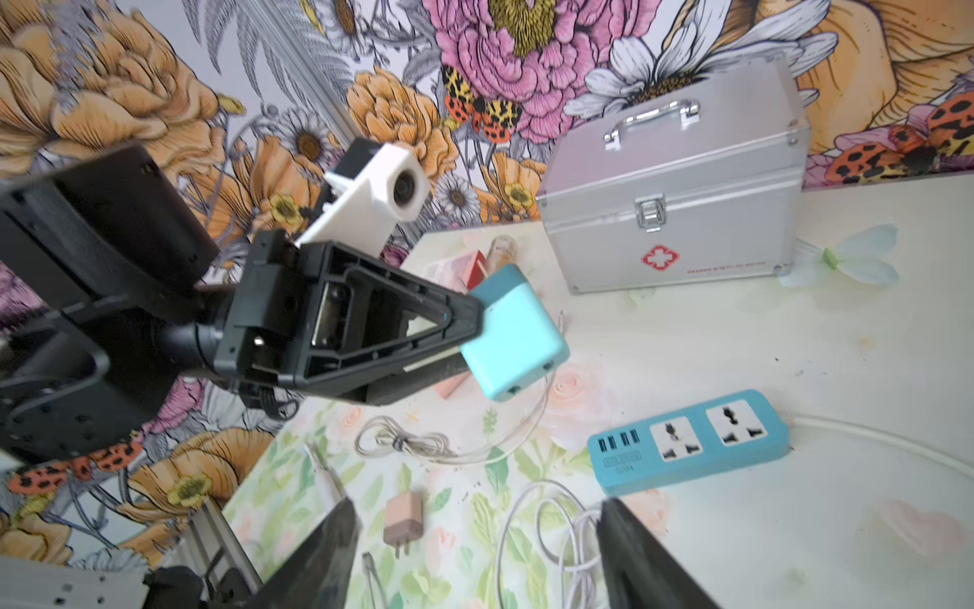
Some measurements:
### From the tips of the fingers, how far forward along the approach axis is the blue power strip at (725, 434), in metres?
0.165

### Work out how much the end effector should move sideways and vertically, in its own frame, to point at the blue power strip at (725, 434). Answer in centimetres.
right 21.7 and down 13.2

